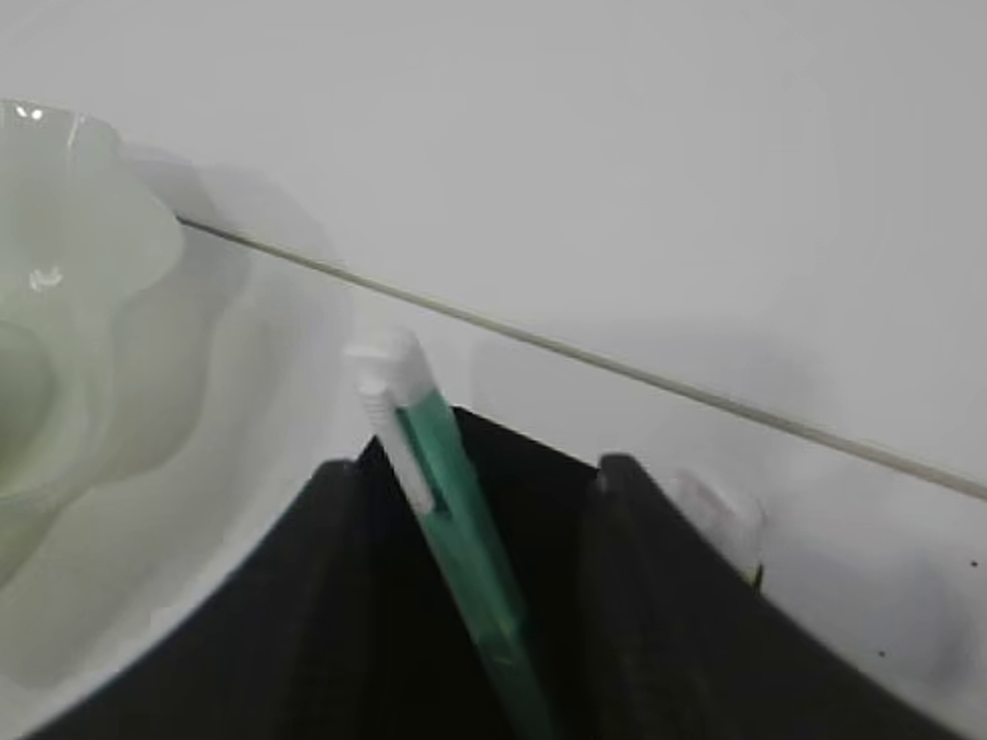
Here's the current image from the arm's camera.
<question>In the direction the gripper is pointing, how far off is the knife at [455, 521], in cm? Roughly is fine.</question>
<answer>6</answer>
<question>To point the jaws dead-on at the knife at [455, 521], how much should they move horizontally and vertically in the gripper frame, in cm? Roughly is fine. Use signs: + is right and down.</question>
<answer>(0, 5)</answer>
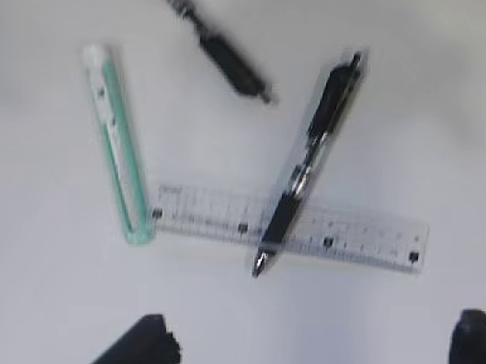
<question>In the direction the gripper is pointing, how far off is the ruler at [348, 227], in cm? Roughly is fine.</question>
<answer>22</answer>
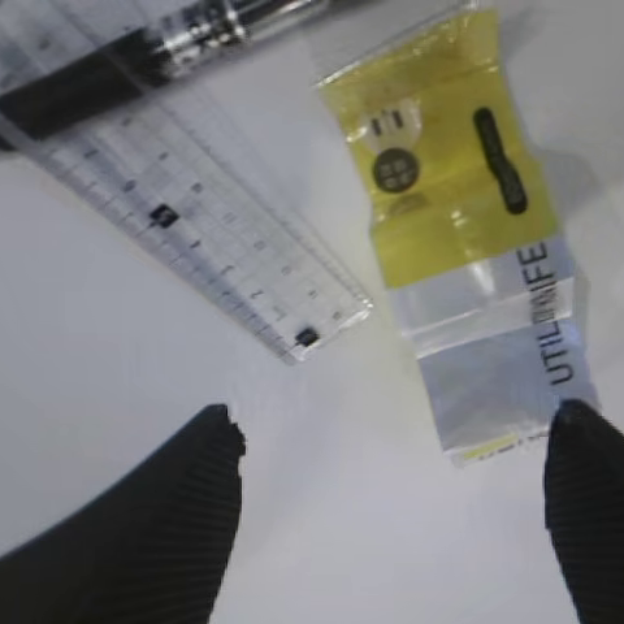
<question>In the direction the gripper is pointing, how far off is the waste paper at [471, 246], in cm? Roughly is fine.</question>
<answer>3</answer>
